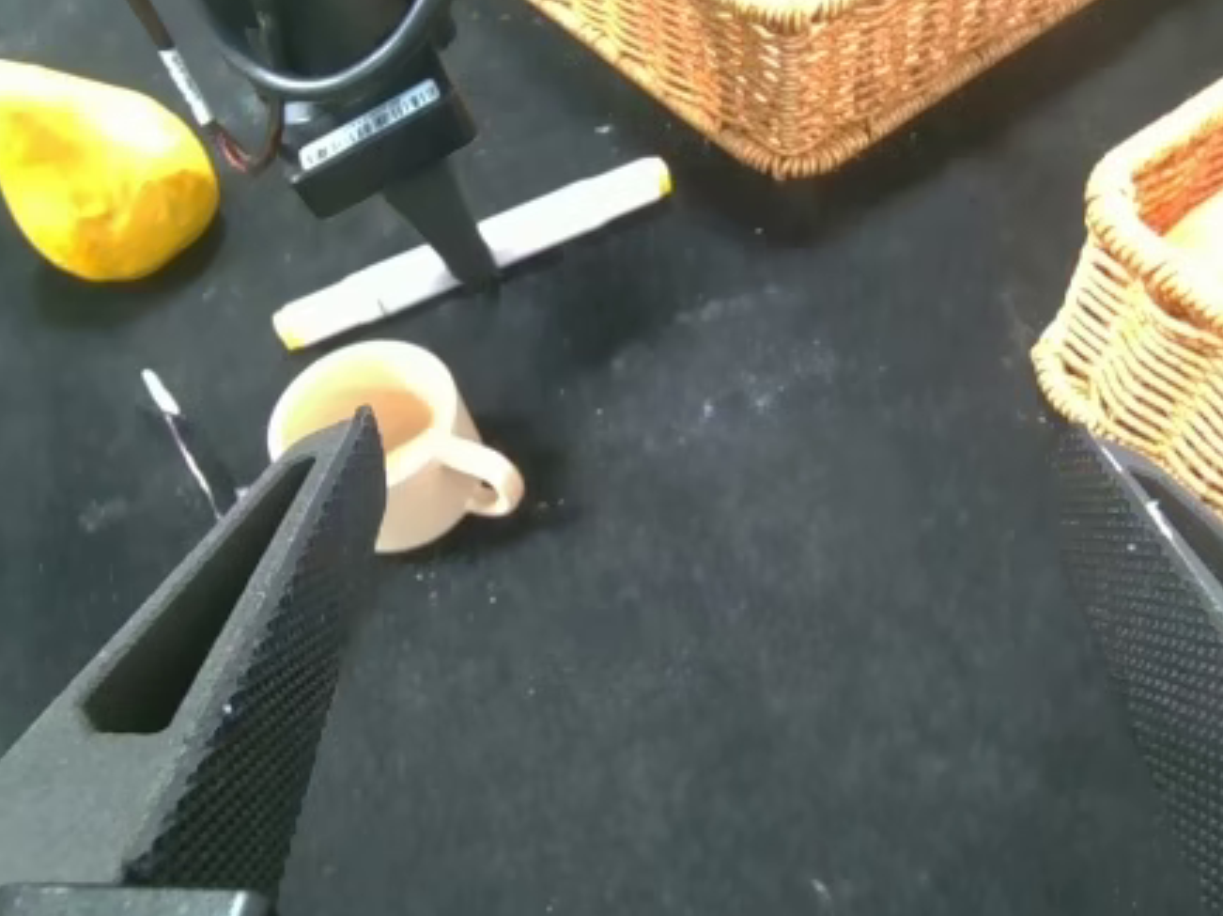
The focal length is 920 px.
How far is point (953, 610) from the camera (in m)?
0.247
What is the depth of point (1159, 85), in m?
0.342
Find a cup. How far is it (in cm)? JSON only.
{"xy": [449, 474], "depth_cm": 26.1}
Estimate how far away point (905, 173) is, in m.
0.337
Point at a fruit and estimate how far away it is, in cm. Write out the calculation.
Position in the image: (94, 156)
Endpoints: (8, 204), (156, 105)
Apparent size = √((156 - 8)² + (204 - 105)²) = 178 px
Actual size ≈ 6.4 cm
Depth = focal length · actual size / apparent size = 920 · 6.4 / 178 = 33.1 cm
